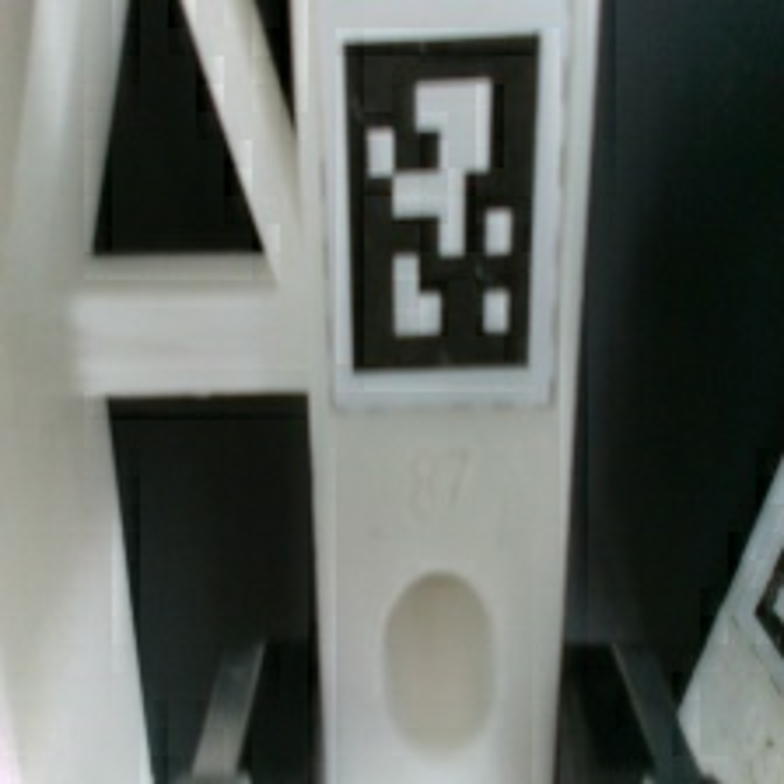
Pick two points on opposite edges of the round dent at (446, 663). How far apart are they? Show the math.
Physical size ≈ 1.2 cm
Edges: (386, 663), (491, 663)
Apparent size = 491 − 386 = 105 px
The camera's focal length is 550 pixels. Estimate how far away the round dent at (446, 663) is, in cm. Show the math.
Distance from the camera = focal length × physical size / apparent size = 550 × 1.2 / 105 = 6.3 cm
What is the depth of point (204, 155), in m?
0.086
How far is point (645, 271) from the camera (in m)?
0.090
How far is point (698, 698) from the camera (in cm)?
10.2
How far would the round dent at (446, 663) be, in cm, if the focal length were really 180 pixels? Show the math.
Distance from the camera = focal length × physical size / apparent size = 180 × 1.2 / 105 = 2.1 cm
